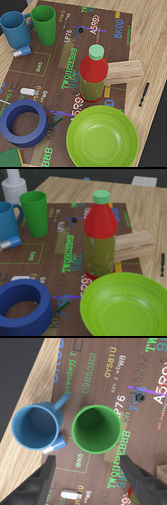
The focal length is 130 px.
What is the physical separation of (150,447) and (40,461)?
0.252 m

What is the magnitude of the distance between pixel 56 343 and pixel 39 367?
0.057 m

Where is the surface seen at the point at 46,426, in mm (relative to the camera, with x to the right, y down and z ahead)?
(-79, 12, 280)

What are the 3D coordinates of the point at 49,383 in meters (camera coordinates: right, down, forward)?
(-0.070, -0.077, 0.267)

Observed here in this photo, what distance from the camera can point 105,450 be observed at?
0.187 meters

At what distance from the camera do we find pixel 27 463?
0.299 m

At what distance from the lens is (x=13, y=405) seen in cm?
100.9

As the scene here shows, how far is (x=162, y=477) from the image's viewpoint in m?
0.303

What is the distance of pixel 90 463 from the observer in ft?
1.013

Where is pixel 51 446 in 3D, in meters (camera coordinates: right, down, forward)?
(-0.064, 0.050, 0.267)

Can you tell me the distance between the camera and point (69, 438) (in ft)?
0.962

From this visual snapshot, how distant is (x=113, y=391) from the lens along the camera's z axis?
0.279 meters

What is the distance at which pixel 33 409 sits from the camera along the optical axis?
27.1 centimetres

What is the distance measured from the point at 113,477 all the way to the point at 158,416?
0.172 meters

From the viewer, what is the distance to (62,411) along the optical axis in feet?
0.920

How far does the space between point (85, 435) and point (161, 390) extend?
187mm
